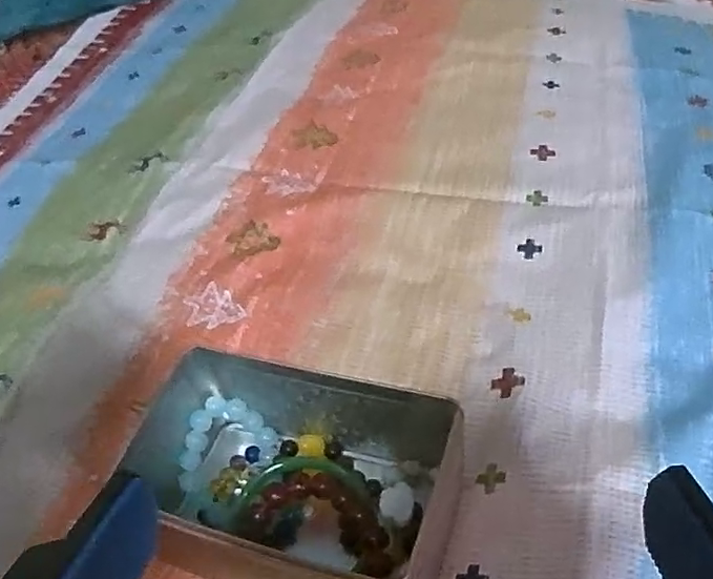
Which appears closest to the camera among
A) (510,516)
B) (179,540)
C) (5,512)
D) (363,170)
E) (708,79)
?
(179,540)

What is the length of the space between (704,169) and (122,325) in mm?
449

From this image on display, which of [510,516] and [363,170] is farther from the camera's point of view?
[363,170]

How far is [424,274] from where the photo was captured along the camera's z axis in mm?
416

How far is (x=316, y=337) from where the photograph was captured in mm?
388

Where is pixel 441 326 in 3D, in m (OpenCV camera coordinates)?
(0.051, 0.022, 0.384)

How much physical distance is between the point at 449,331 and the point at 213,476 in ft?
0.524

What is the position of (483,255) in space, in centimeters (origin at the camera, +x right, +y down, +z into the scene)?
(8.4, -2.2, 42.1)

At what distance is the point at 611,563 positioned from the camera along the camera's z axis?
256mm

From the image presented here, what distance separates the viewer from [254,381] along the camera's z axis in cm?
31.5

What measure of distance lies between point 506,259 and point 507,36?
0.336 meters

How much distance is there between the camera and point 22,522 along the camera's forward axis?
30.9 cm

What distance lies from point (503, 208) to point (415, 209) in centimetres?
6.3

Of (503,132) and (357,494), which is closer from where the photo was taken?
(357,494)

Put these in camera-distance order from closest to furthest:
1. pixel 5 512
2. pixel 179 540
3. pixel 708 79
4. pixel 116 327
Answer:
pixel 179 540 → pixel 5 512 → pixel 116 327 → pixel 708 79

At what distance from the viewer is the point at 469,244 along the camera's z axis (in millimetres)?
430

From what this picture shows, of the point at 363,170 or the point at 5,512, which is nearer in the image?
the point at 5,512

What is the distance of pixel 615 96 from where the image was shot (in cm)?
53.9

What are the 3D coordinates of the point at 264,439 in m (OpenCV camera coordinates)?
(-0.050, 0.079, 0.335)

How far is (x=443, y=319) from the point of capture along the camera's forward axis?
388 millimetres

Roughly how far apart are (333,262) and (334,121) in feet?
0.577

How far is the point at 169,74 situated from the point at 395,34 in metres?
0.251

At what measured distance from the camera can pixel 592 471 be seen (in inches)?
11.59
